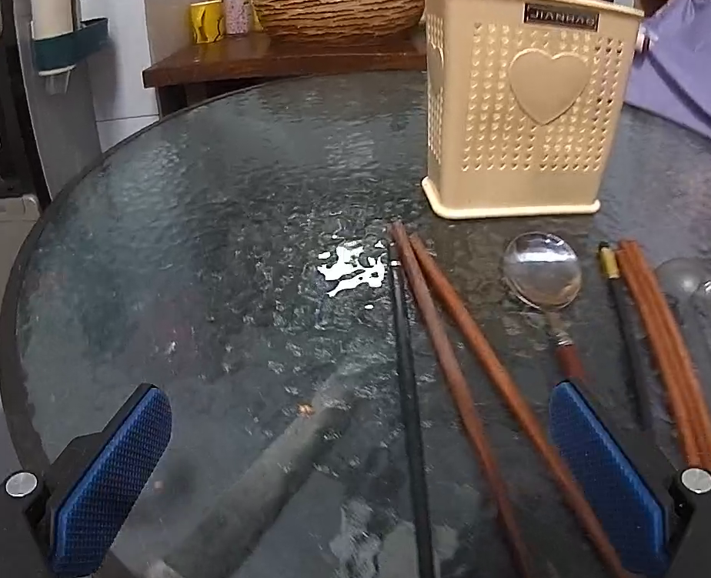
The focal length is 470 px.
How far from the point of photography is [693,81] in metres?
0.687

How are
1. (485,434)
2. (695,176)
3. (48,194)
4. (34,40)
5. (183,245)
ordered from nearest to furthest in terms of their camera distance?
(485,434)
(183,245)
(695,176)
(34,40)
(48,194)

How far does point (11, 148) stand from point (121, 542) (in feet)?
2.760

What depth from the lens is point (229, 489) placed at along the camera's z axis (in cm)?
16.9

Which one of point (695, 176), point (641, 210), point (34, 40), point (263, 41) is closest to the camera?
point (641, 210)

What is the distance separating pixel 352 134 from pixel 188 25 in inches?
33.68

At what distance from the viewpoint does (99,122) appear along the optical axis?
92.5cm

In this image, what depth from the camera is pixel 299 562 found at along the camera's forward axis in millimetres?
146

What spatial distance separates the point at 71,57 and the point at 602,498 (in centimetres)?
91.6

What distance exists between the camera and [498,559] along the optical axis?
143 millimetres

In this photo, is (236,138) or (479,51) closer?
(479,51)

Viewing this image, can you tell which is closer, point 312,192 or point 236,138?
point 312,192

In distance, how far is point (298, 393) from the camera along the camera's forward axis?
207mm

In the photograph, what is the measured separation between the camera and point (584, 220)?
0.320 metres

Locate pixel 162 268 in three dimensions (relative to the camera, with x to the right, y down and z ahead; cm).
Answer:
(-12.2, -1.2, 28.3)

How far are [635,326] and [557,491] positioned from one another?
0.118 meters

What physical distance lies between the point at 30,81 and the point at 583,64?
0.861 meters

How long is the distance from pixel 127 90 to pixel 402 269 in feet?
2.977

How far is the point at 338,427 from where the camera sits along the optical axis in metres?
0.194

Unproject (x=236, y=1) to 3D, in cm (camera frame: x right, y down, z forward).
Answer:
(-30.0, -70.5, 98.6)

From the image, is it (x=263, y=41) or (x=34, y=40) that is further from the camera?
(x=263, y=41)

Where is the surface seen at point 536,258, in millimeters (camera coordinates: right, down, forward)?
(99, -16, 246)

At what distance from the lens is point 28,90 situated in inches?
25.28
